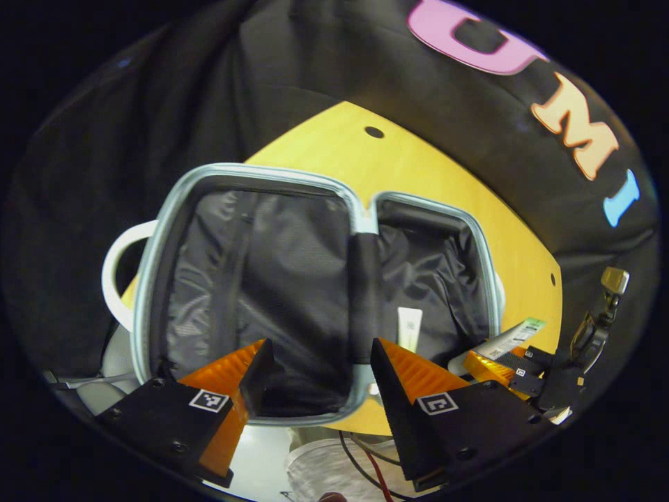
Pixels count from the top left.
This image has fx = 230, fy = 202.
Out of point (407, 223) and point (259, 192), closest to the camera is point (259, 192).
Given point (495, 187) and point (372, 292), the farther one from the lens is point (495, 187).
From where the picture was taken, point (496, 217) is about 51.4 centimetres away.
